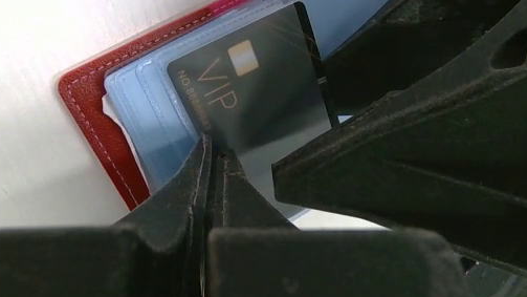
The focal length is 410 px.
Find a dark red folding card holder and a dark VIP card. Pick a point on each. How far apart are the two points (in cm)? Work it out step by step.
Dark red folding card holder: at (81, 85), depth ≈ 13.4 cm
Dark VIP card: at (248, 87), depth ≈ 15.0 cm
Difference across the image ≈ 5.5 cm
Depth difference = 15.0 − 13.4 = 1.6 cm
Straight-line distance = √(difference across the image² + depth difference²) = √(5.5² + 1.6²) = 5.7 cm
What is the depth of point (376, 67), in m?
0.15
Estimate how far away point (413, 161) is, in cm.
10.8
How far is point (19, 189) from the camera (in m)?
0.13
